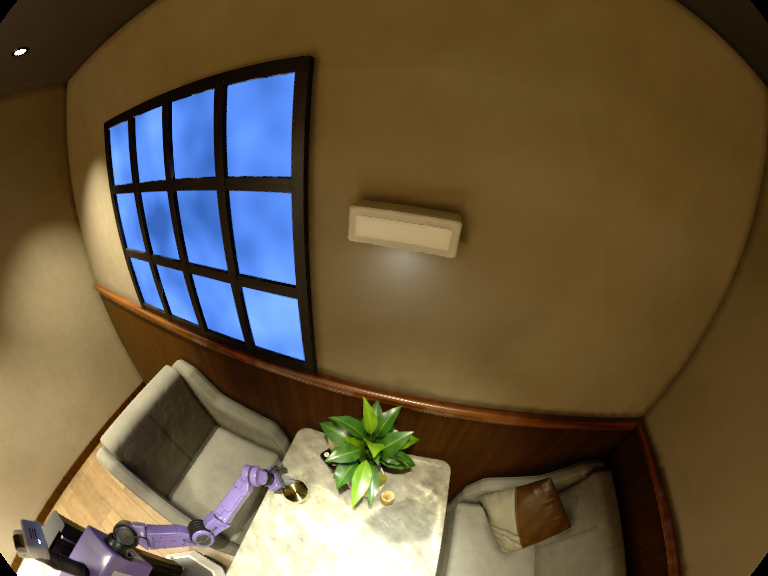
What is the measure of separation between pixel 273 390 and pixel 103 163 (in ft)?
4.910

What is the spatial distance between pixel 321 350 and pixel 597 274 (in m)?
0.942

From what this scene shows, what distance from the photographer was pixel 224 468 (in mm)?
1169

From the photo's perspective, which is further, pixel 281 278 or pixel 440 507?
pixel 440 507

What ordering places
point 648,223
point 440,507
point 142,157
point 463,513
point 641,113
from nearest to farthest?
1. point 641,113
2. point 648,223
3. point 142,157
4. point 440,507
5. point 463,513

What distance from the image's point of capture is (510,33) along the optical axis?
1.319ft

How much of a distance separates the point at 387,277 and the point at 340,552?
3.486 feet

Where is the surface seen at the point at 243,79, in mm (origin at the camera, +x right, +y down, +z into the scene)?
(-384, -569, 551)

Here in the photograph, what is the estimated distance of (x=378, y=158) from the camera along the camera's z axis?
2.066ft

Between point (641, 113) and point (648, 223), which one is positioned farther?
point (648, 223)

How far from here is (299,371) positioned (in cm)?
104.3

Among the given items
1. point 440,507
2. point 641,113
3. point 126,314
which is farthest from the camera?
point 126,314

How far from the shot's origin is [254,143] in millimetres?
659

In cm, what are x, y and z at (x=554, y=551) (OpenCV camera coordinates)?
(82.0, 126.7, 73.7)

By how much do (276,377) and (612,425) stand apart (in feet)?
4.954

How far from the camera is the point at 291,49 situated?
515mm

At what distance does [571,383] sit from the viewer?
824 millimetres

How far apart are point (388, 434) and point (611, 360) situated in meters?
0.831

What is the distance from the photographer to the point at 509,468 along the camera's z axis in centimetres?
114.3

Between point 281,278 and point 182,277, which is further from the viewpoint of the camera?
point 182,277

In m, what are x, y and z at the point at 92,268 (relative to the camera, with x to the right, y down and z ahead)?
(-2.202, -0.147, 1.297)

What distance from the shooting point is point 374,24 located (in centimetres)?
45.6

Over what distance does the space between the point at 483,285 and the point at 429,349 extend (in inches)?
11.07
